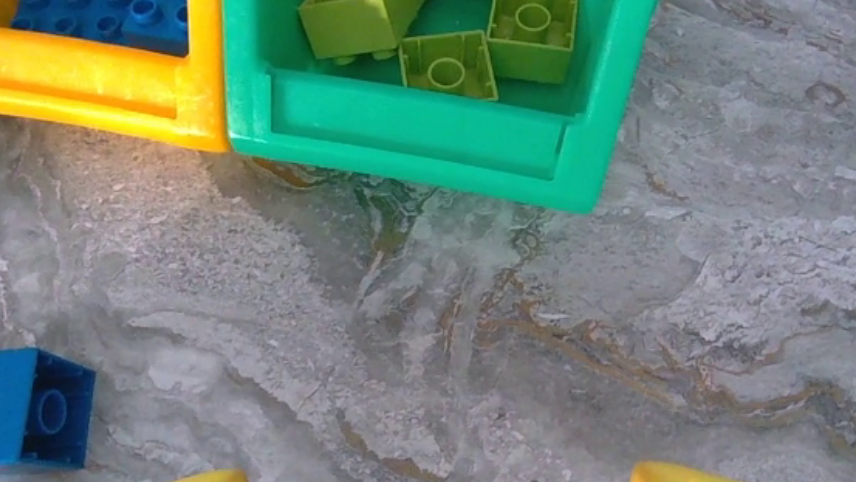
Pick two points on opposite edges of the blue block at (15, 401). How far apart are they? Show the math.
True size: about 3.2 cm
Edge pixels: (14, 349), (17, 462)
Size in the image = sqrt((17 - 14)^2 + (462 - 349)^2) = 113 px
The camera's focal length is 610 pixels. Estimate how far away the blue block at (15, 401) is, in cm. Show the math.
Depth = focal length * true size / size in the image = 610 * 3.2 / 113 = 17.3 cm
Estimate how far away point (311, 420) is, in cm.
19.3
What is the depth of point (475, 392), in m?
0.20
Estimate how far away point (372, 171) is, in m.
0.20
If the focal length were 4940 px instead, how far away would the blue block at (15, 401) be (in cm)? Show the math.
Depth = focal length * true size / size in the image = 4940 * 3.2 / 113 = 139.9 cm
